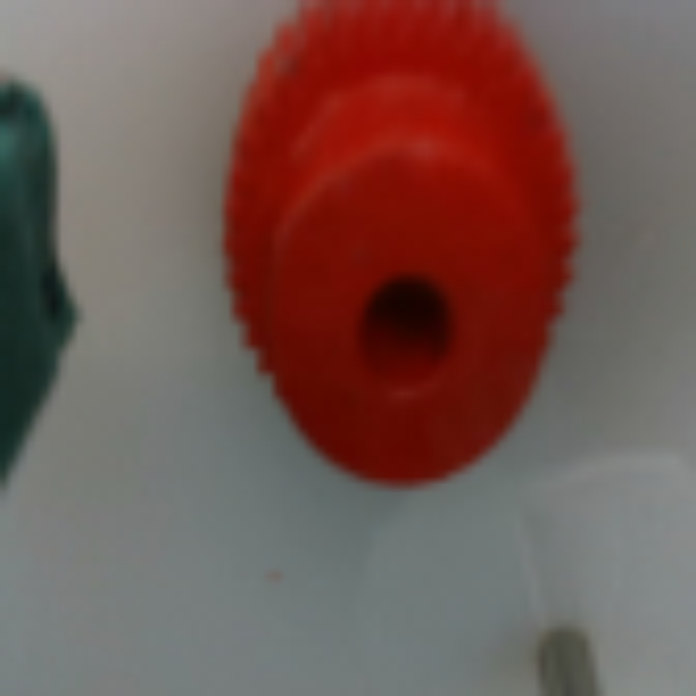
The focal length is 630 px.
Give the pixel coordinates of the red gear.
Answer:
[393,227]

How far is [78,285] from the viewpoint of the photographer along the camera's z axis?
0.24m

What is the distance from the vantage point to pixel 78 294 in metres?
0.25
